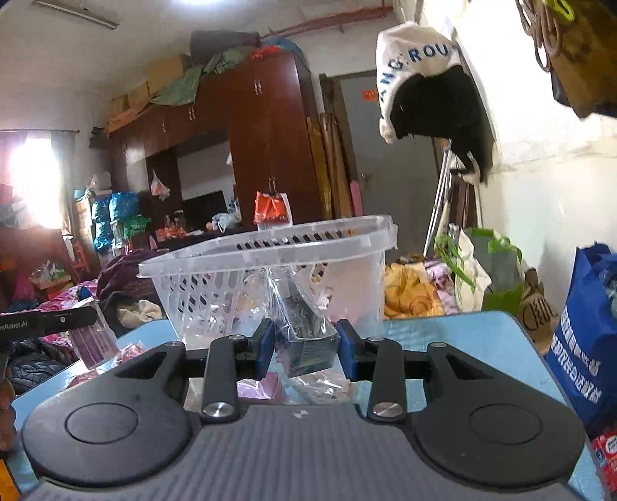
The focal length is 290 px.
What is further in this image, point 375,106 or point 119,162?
point 119,162

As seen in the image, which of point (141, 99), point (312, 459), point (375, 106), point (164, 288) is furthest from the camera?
point (141, 99)

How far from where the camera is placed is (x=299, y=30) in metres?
2.417

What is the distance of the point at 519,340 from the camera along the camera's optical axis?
0.733 ft

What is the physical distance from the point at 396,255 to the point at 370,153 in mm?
979

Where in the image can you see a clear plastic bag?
(304,332)

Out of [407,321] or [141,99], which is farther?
[141,99]

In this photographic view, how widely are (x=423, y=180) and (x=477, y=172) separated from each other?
1.399 meters

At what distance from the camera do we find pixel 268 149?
7.955 feet

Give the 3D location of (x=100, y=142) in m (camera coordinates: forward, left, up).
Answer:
(2.974, 2.822, 1.591)

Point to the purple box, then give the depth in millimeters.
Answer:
(93, 342), 204 millimeters

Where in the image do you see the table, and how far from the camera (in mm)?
[443, 332], 282 mm

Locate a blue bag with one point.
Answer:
(585,347)

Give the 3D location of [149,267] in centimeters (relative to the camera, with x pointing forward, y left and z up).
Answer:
(29.2, 17.7, -1.1)

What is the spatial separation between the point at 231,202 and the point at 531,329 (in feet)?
9.507

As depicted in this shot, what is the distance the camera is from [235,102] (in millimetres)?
2391

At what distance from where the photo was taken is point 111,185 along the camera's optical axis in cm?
305.3

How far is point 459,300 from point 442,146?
6.697ft

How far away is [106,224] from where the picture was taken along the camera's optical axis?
2766mm

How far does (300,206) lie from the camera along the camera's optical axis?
8.098 ft

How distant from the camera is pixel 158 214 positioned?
2.998 m
